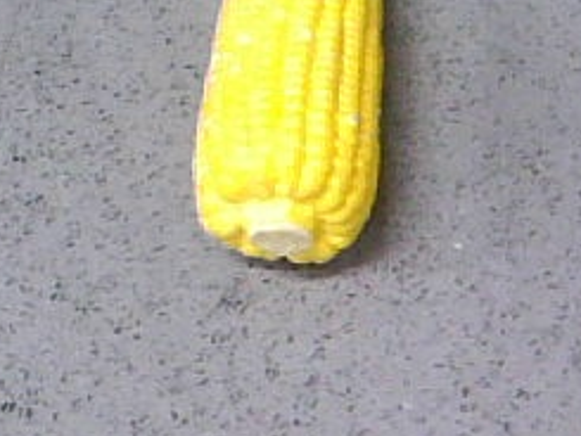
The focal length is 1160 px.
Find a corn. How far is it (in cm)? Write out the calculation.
Location: (290, 124)
Endpoints: (213, 39), (379, 44)
Apparent size = √((379 − 213)² + (44 − 39)²) = 166 px
True size ≈ 4.9 cm
Depth = focal length × true size / apparent size = 1160 × 4.9 / 166 = 34.2 cm
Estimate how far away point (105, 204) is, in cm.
35.2
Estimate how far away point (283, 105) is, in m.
0.319
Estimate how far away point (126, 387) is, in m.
0.315
